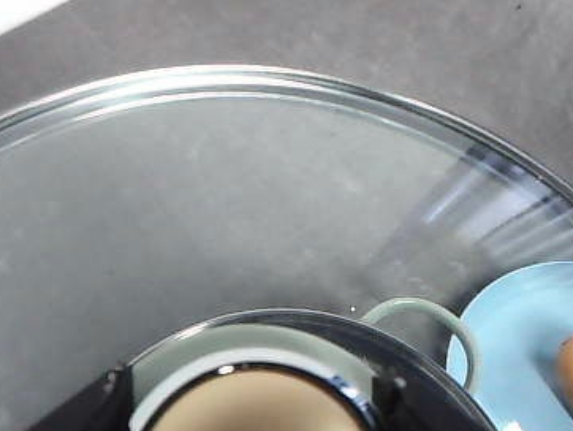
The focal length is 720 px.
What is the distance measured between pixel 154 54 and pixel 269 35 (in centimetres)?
11.1

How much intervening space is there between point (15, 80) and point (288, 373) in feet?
2.090

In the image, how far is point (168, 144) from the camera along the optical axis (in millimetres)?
591

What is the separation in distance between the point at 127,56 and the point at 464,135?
1.663ft

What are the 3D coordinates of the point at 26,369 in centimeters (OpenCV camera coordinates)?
(-17.6, 10.5, 47.8)

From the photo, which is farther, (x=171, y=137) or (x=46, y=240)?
(x=171, y=137)

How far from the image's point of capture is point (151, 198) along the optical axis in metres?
0.556

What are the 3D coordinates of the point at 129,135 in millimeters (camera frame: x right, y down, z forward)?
(-130, -66, 591)

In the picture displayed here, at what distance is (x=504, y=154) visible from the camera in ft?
0.761

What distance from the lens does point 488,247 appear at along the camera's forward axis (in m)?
0.577

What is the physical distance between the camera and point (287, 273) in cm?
53.1

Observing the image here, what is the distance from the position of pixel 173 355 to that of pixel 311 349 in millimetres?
23

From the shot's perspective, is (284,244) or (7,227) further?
(284,244)

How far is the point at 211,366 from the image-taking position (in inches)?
4.23

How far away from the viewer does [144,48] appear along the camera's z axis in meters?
0.688

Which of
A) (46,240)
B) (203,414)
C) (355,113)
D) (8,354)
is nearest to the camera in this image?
(203,414)

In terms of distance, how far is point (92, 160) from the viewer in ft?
1.854
